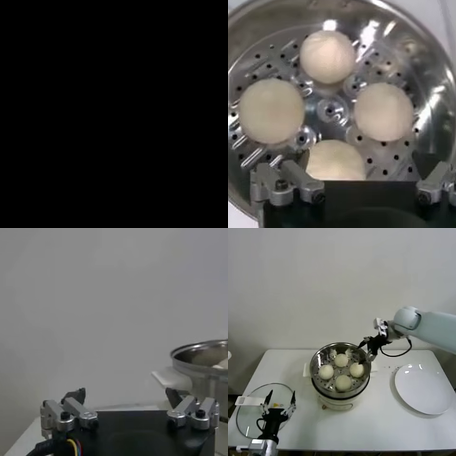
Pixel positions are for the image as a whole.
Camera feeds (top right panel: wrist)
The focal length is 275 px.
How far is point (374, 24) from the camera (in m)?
0.40
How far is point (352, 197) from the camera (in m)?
0.15
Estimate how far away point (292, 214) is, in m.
0.13
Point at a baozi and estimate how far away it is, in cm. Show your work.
Position in the image: (270, 109)
Opposite edges: (237, 111), (304, 111)
Size in pixels = 304 - 237 = 67 px
True size: about 7.3 cm
Distance = focal length * true size / size in pixels = 275 * 7.3 / 67 = 30.0 cm
